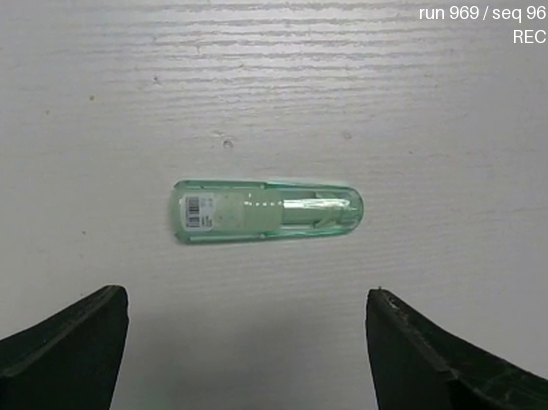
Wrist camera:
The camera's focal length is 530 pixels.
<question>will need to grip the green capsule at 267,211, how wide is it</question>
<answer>It's about 1.0 in across.</answer>
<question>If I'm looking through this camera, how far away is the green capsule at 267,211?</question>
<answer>Maybe 9.1 in.</answer>
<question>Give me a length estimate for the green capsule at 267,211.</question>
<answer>Looks like 3.4 in.</answer>
